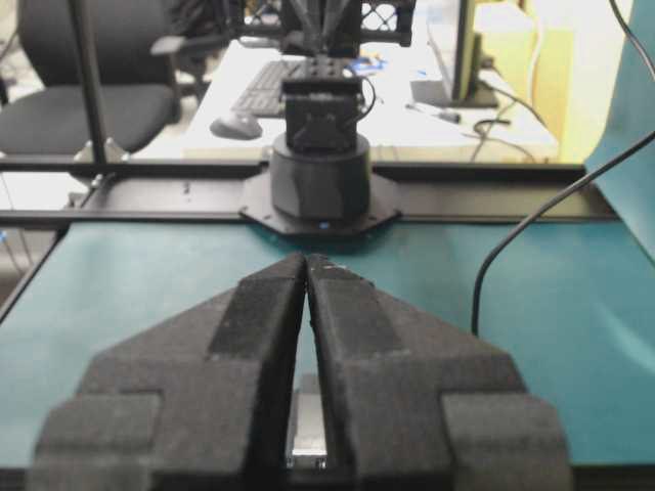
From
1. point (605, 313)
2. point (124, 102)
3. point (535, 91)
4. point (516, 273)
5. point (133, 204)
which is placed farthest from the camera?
point (124, 102)

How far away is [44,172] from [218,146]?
278 mm

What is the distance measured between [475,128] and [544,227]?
40.9 cm

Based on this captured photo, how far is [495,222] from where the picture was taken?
838mm

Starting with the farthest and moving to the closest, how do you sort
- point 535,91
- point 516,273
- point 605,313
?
point 535,91 → point 516,273 → point 605,313

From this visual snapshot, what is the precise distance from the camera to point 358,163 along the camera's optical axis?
29.45 inches

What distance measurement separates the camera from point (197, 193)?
0.90 m

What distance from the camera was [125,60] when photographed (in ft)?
6.63

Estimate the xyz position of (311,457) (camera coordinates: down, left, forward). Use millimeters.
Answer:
(133, 8, 431)

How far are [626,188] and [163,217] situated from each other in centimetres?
55.8

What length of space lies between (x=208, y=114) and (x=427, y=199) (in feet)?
1.75

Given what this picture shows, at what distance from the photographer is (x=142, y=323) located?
2.117 ft

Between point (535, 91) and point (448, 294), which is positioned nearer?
point (448, 294)

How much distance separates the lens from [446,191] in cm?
91.8

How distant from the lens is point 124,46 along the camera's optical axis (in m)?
2.00

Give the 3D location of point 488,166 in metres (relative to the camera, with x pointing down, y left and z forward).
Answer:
(-0.124, -0.235, 0.953)

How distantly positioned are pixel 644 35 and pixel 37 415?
677 mm

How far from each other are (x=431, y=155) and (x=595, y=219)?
0.34 meters

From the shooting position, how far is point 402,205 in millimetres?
876

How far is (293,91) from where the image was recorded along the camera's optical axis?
27.05 inches

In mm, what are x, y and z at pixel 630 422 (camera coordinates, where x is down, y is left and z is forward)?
(139, -251, 544)

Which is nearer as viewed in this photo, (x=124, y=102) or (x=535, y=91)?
(x=535, y=91)

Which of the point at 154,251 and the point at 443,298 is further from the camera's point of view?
the point at 154,251
